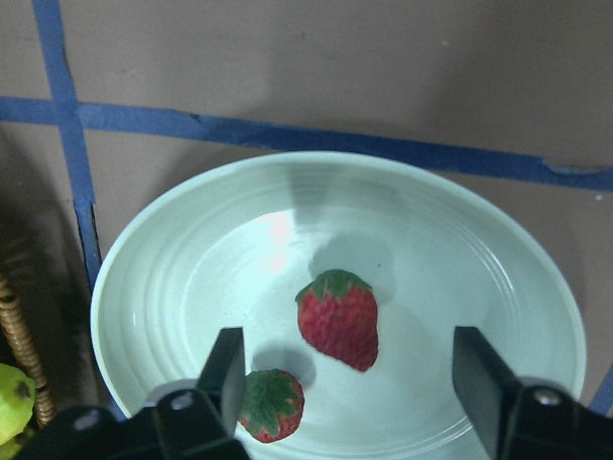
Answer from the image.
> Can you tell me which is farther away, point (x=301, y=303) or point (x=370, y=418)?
Probably point (x=370, y=418).
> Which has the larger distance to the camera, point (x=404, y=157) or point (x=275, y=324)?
Looks like point (x=275, y=324).
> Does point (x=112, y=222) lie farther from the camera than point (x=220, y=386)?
Yep.
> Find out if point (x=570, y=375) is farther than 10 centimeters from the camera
Yep.
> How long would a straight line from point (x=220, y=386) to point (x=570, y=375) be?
It comes to 13.9 centimeters.
